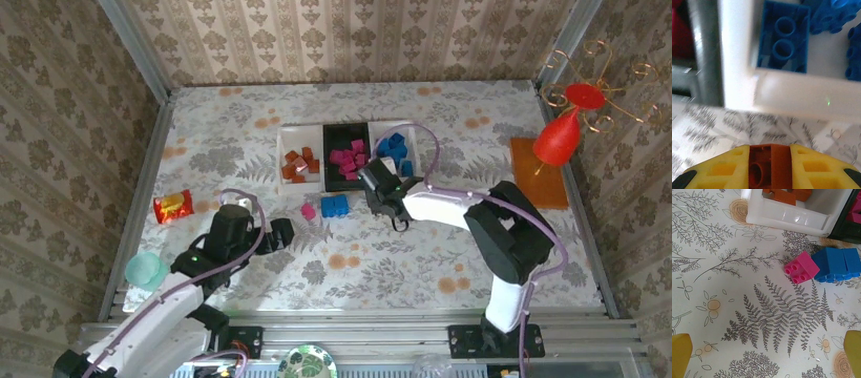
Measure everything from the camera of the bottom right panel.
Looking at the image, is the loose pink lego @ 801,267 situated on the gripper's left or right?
Right

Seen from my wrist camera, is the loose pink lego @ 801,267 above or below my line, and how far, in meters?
Up: 0.009 m

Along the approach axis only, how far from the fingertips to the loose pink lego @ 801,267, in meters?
Roughly 0.106 m

